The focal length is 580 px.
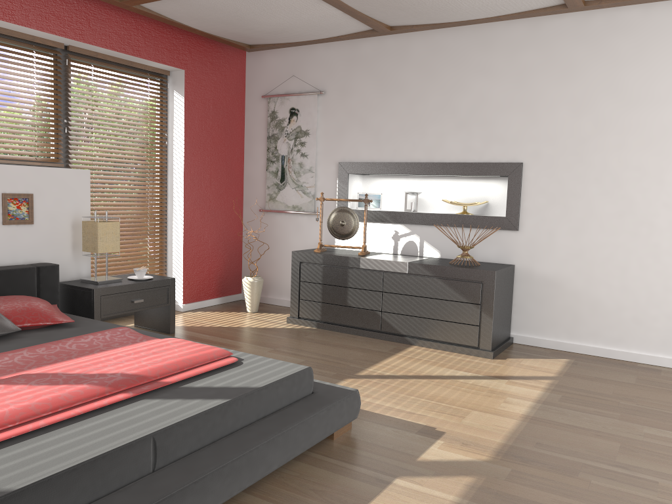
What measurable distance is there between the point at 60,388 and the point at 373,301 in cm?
269

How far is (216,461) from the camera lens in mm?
1943

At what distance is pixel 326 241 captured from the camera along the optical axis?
530cm

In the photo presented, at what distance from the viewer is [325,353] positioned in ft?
13.1

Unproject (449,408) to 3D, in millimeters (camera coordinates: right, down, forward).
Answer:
(591, 813, 3023)

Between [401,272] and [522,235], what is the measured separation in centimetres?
96

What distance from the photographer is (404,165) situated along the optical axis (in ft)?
15.9

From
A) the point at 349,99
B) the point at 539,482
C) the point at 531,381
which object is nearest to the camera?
the point at 539,482

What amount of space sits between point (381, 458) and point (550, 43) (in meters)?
3.25

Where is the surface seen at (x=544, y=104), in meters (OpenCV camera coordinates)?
(1.52, -1.08, 4.25)

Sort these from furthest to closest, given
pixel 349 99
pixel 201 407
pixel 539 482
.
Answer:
pixel 349 99
pixel 539 482
pixel 201 407

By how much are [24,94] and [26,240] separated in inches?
42.0

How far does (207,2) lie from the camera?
13.0 feet

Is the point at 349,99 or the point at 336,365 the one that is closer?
the point at 336,365

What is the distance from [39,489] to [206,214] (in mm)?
3968

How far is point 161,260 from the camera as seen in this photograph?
16.9 ft

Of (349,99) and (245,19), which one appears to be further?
(349,99)

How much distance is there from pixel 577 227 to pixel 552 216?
18 cm

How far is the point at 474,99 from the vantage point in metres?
4.51

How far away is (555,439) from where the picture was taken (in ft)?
8.78

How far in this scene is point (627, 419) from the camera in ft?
9.69

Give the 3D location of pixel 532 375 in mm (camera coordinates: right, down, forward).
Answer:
(1235, 773, 3656)

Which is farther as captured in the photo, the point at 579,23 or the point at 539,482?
the point at 579,23
